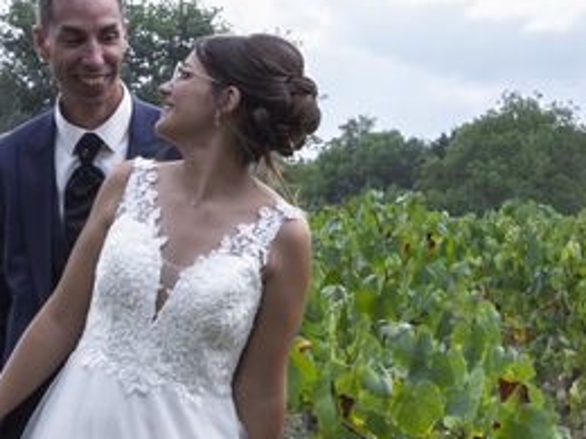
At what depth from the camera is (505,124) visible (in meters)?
73.8

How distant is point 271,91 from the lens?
3.36m

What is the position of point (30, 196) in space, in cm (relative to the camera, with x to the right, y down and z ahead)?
(-55, -5, 387)

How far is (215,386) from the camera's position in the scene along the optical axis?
3467 mm

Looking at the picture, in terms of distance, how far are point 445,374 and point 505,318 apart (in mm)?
6847

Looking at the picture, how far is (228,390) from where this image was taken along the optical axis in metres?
3.49

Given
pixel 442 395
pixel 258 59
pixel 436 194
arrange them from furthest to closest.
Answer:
pixel 436 194
pixel 442 395
pixel 258 59

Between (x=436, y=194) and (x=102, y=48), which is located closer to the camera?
(x=102, y=48)

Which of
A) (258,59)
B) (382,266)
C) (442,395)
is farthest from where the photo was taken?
(382,266)

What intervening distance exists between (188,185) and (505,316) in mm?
8201

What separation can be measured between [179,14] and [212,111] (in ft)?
186

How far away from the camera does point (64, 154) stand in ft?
12.8

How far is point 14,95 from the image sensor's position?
55540 millimetres

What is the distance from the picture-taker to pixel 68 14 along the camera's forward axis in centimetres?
364

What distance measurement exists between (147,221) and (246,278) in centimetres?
23

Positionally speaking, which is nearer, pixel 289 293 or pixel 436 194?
pixel 289 293

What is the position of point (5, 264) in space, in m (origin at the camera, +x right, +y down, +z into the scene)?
(-0.60, 0.09, 3.89)

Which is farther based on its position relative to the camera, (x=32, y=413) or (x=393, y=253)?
(x=393, y=253)

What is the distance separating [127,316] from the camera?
3458 mm

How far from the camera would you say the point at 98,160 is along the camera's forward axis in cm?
387

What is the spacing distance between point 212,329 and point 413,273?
5.85 m

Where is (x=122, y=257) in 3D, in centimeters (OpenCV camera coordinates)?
(-32, 7, 346)

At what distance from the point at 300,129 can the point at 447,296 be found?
4.32 m
